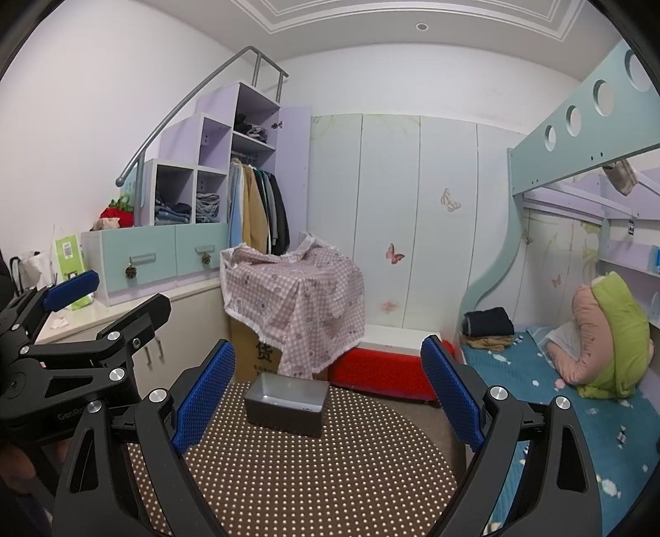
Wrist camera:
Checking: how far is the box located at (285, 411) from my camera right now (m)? 0.39 m
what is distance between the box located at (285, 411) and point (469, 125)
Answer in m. 1.87 m
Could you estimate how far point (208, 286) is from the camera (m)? 1.14 m
